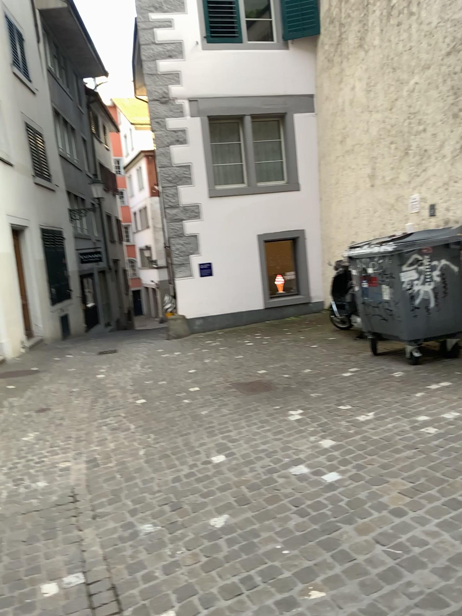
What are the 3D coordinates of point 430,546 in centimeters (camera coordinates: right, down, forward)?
(87, 106, 221)

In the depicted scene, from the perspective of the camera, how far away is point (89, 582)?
8.02 ft

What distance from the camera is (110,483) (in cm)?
348

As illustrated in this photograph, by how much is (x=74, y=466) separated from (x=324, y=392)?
88.8 inches

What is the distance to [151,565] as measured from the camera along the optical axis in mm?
2471

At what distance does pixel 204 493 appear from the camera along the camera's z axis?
3.10 m

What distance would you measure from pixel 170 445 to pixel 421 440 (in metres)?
1.86

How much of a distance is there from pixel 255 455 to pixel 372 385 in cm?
160

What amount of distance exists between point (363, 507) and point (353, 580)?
538 mm

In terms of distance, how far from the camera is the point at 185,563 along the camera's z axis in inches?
95.6

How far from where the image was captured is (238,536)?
8.39ft

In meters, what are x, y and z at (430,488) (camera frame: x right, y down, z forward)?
(1.05, 0.98, 2.67)

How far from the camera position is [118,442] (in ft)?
13.9

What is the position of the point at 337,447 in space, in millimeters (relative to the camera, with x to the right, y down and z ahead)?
(710, 971, 3402)

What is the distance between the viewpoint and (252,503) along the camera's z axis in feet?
9.42

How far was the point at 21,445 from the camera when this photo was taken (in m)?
4.34
